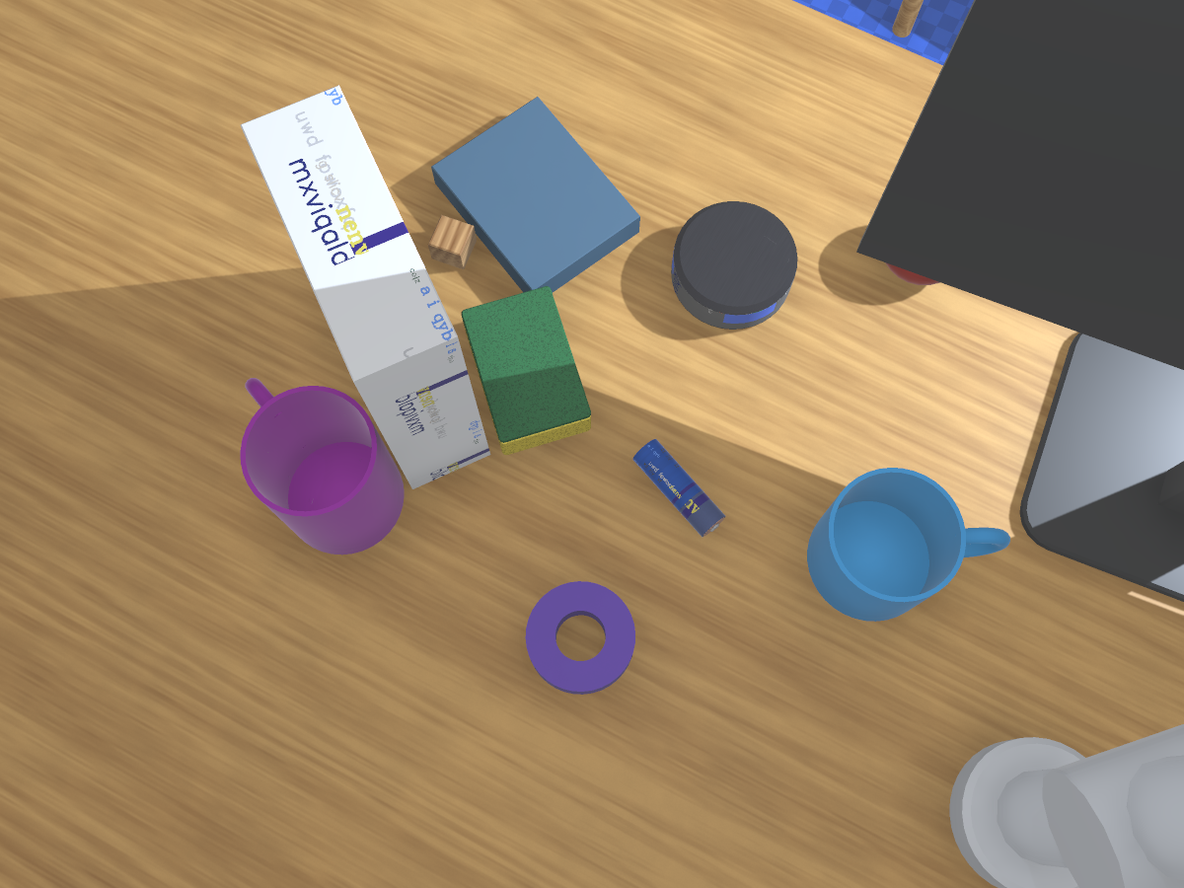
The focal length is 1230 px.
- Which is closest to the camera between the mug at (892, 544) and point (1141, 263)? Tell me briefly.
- Point (1141, 263), I think.
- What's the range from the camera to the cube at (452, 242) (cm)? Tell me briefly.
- Close to 85.1 centimetres.
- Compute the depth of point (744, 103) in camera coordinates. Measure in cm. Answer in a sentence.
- Point (744, 103) sits about 91.1 centimetres away.
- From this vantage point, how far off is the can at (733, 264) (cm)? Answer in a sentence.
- It's roughly 83.5 centimetres from the lens.
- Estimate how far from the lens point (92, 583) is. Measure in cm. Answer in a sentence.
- Point (92, 583) sits about 80.7 centimetres away.
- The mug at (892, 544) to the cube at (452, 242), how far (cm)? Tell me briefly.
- About 36.2 centimetres apart.
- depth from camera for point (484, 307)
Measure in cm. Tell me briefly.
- Looks like 82.5 centimetres.
